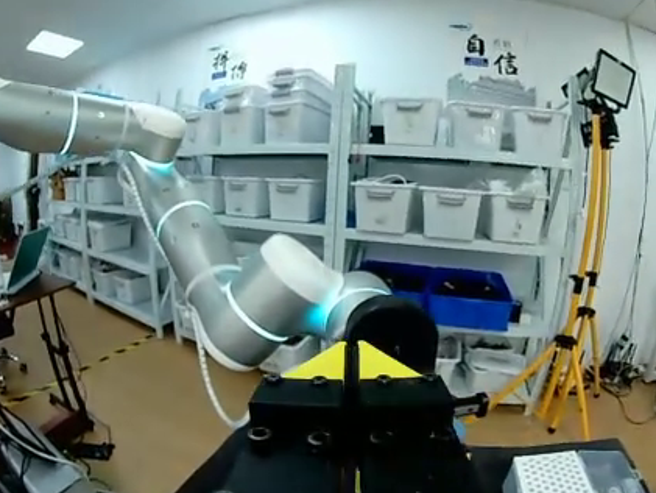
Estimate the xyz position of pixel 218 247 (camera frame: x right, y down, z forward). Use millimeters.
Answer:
(-149, 2, 432)

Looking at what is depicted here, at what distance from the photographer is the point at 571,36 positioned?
1.43m

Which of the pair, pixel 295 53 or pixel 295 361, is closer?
pixel 295 361

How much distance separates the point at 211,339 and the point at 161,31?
332.1cm

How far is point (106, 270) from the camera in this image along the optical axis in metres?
2.57

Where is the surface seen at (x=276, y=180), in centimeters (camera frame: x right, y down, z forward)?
(-28.2, -35.7, 174.8)

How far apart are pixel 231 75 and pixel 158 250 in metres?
1.50

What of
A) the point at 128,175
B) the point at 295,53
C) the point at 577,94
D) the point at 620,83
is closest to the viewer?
the point at 128,175

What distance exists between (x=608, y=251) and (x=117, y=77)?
4.89m

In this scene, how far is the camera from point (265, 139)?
1811 mm

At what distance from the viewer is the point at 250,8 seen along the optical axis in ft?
7.00

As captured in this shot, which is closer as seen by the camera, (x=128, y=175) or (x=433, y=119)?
(x=128, y=175)

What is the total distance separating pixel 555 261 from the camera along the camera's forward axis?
1667 millimetres

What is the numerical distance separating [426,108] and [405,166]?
0.53 metres

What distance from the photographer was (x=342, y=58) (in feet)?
6.62

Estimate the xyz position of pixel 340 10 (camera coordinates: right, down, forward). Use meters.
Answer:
(0.058, -1.722, 1.960)

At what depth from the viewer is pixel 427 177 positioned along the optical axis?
6.083 feet

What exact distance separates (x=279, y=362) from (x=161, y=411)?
736mm

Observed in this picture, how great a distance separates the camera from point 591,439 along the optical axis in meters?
1.07

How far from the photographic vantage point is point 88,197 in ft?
7.94

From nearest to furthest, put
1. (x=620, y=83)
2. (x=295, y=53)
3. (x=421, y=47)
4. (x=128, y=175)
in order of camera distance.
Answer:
(x=128, y=175)
(x=620, y=83)
(x=421, y=47)
(x=295, y=53)

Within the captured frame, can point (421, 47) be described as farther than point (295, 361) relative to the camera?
Yes

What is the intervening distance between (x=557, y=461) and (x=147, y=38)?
12.738 ft
